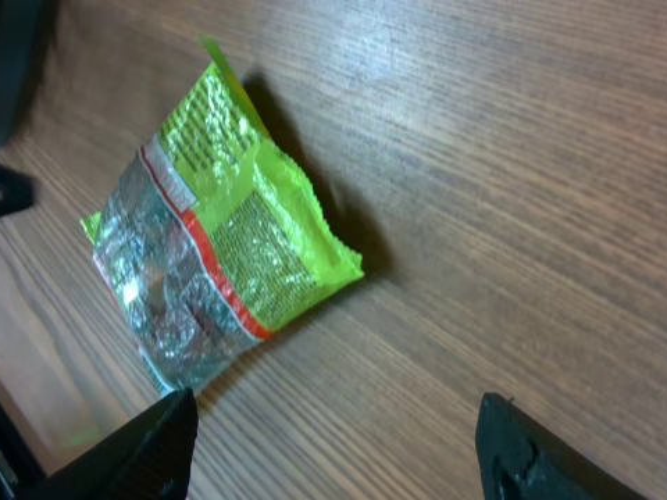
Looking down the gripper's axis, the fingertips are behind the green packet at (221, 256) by 5.1 inches.
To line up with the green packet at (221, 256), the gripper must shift left.
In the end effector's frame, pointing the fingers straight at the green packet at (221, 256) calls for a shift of 2.3 inches to the left and 1.0 inches down.
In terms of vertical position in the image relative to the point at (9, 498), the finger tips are further up.
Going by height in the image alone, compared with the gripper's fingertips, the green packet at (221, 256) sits higher.
